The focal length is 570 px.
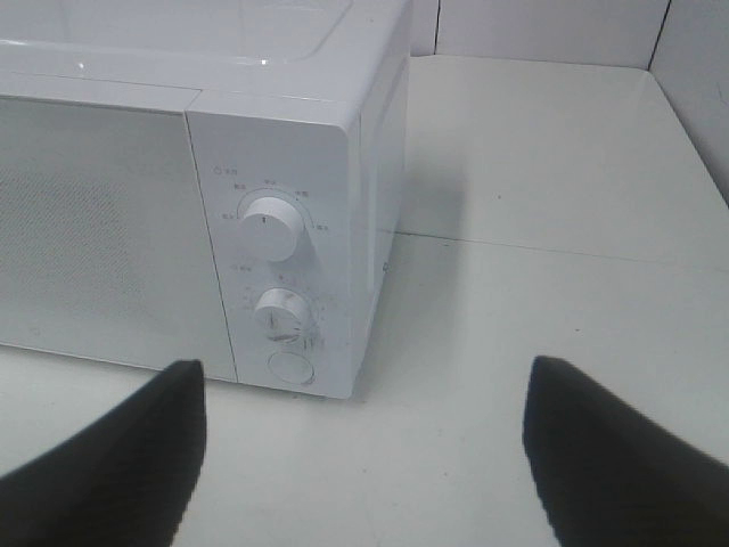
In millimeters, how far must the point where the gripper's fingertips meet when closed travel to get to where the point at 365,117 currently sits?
247

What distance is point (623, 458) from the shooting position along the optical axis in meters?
0.083

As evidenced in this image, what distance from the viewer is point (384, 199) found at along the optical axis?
0.484m

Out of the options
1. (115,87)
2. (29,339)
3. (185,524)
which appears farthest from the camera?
(29,339)

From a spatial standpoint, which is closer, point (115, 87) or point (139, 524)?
point (139, 524)

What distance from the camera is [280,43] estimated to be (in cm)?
39.1

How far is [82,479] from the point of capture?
74 mm

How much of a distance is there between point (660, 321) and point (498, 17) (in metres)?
0.675

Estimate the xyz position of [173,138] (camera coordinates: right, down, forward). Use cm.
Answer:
(-10.8, -6.4, 32.2)

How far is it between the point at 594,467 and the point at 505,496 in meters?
0.348

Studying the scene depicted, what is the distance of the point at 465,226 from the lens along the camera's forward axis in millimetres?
655

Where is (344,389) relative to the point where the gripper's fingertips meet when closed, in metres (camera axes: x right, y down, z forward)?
(-0.016, 0.074, 0.317)

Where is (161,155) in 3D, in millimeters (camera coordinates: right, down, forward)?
(-118, -56, 332)

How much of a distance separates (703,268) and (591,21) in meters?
0.581

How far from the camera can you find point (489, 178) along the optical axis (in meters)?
0.738

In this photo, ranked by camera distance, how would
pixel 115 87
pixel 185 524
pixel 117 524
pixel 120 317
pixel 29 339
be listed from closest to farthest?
1. pixel 117 524
2. pixel 115 87
3. pixel 185 524
4. pixel 120 317
5. pixel 29 339

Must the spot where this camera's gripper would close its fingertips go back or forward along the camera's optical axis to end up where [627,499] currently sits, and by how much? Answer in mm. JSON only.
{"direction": "back", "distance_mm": 39}

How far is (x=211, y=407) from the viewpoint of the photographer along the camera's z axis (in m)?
0.461

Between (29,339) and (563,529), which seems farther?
(29,339)

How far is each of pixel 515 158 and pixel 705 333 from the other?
1.106 feet

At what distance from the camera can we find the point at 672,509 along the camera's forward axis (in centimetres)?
7.0

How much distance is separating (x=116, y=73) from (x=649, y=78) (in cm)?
94.5

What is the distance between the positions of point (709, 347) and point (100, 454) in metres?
0.561

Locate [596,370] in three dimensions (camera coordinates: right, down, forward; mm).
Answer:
(200, 103, 494)

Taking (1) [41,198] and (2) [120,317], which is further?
(2) [120,317]

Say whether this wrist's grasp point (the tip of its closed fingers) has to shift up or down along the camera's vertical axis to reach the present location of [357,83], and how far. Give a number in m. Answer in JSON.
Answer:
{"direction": "up", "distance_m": 0.132}

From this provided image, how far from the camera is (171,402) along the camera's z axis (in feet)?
0.326
